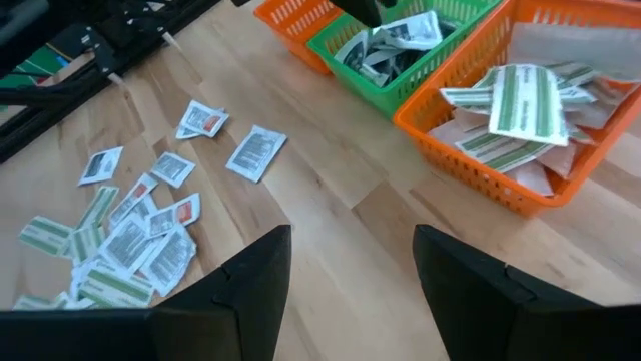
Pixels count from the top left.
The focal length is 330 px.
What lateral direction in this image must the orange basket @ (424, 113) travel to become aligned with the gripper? left
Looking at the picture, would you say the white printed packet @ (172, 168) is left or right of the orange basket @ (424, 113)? left
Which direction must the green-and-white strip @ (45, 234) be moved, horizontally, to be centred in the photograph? right
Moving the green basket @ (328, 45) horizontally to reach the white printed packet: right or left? left
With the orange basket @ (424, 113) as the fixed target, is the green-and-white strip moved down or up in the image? up
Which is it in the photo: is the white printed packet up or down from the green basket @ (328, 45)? down
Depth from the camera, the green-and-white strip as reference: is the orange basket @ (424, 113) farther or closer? closer
